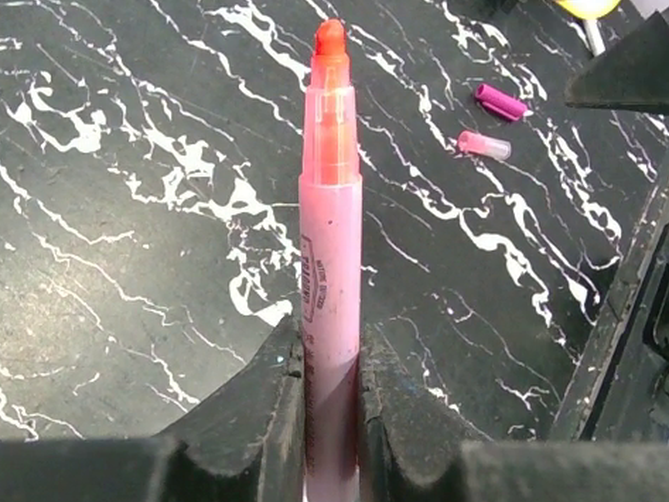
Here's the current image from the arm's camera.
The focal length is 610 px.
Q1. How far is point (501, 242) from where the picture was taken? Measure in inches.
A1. 16 in or so.

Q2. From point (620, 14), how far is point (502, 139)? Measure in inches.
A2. Somewhere around 10 in.

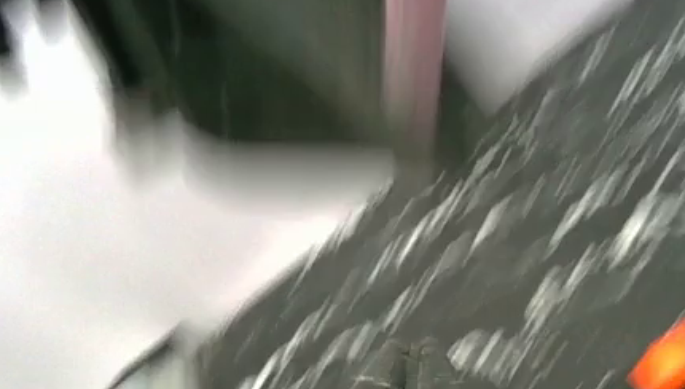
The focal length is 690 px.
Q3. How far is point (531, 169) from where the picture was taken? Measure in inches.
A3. 22 in or so.

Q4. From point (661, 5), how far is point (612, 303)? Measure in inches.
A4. Somewhere around 13 in.

